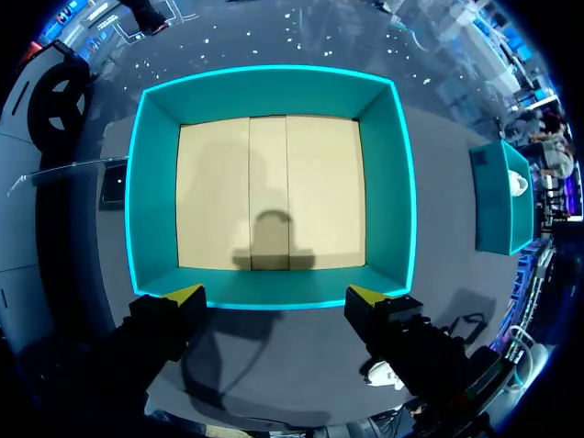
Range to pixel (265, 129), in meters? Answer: 0.325
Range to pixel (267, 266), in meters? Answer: 0.329
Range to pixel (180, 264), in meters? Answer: 0.321
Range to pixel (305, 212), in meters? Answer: 0.334
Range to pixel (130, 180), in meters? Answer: 0.187
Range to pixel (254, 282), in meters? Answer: 0.268
